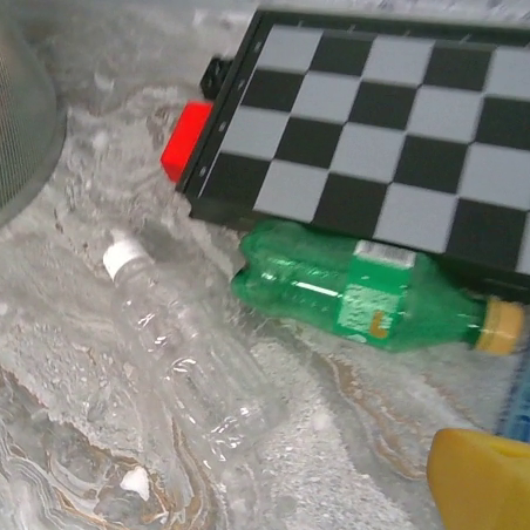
Please check if the green plastic bottle's width goes beyond 1 inch. (yes/no) Answer: Yes.
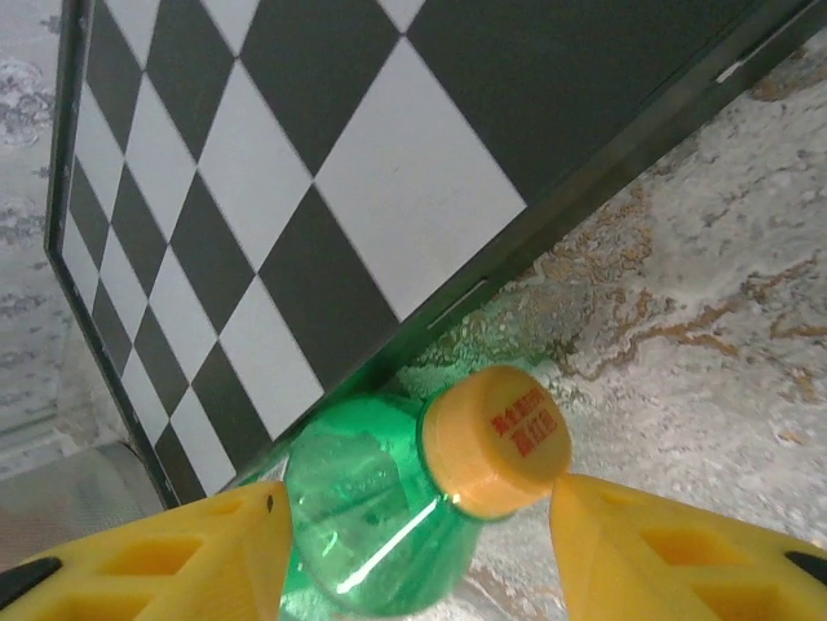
Please check if the yellow cap's width goes beyond 1.7 inches. (yes/no) Answer: No.
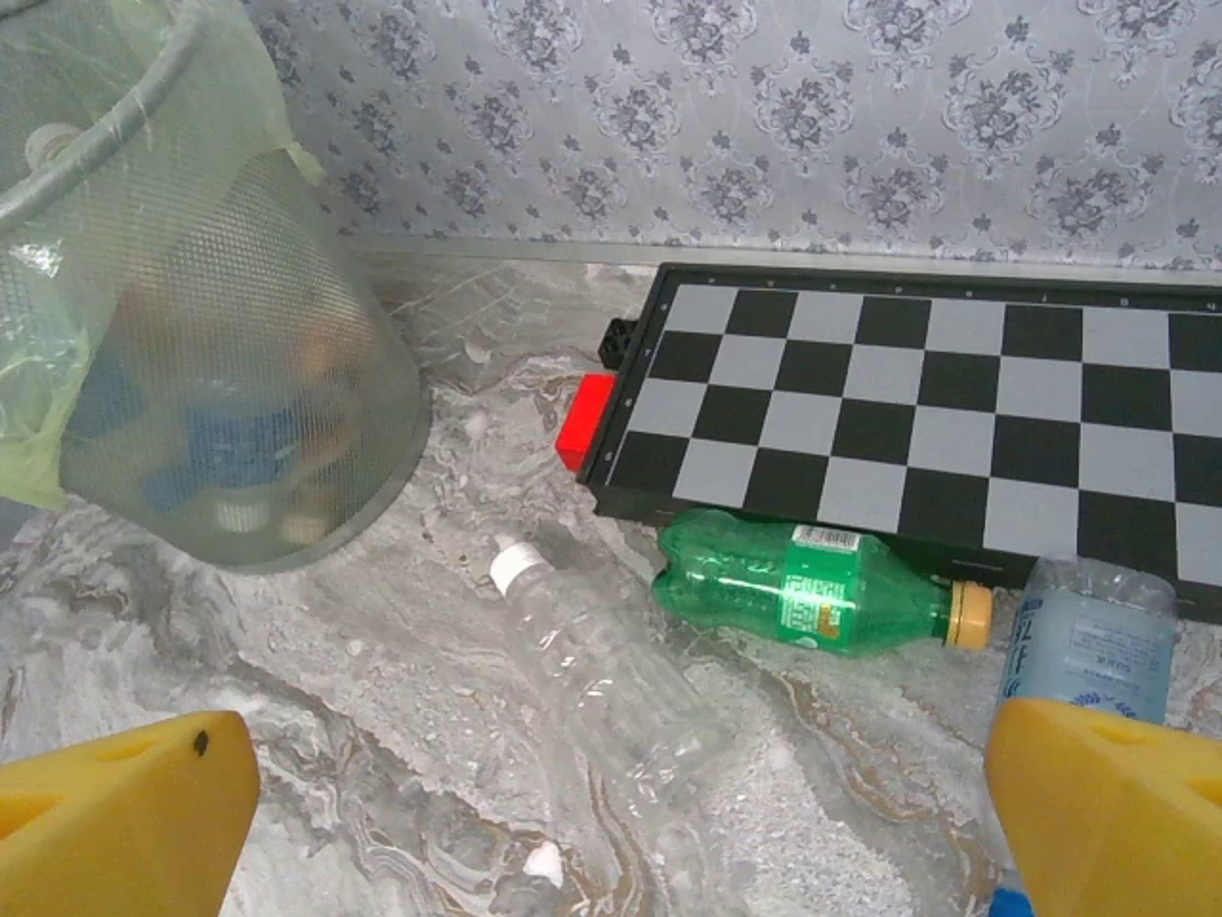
Please check if the green bottle's width goes beyond 4.6 inches. (yes/no) Answer: No.
